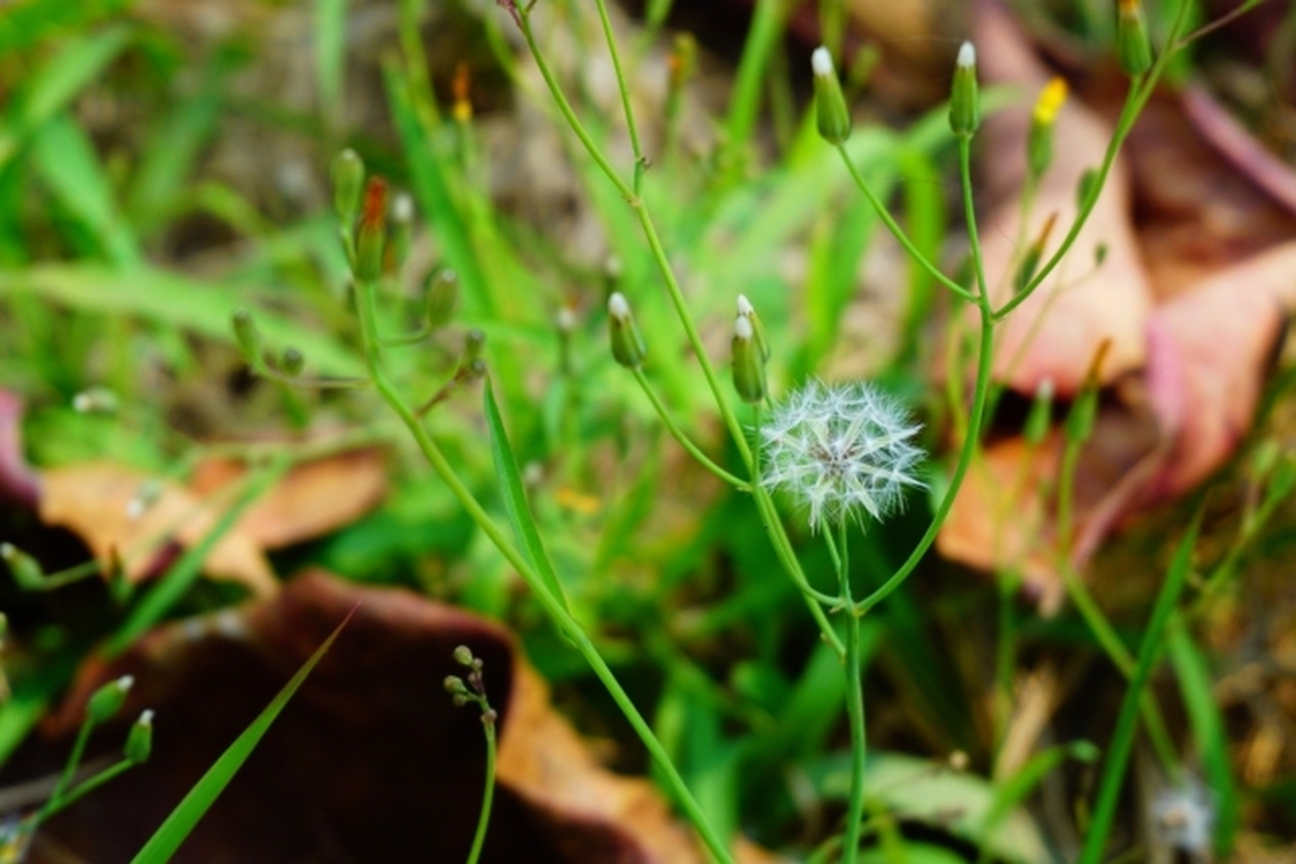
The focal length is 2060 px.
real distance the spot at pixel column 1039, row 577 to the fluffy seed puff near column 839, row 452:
8.4 centimeters
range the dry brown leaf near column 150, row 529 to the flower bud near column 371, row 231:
10.0 centimeters
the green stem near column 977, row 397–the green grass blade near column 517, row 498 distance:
4.2 centimeters
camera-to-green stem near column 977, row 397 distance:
17.2 centimeters
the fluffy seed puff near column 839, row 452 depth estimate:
18.2 centimeters
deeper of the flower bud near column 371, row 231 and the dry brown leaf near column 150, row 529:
The dry brown leaf
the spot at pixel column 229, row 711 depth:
25.2 centimeters
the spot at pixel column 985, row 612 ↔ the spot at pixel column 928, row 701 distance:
1.6 centimeters
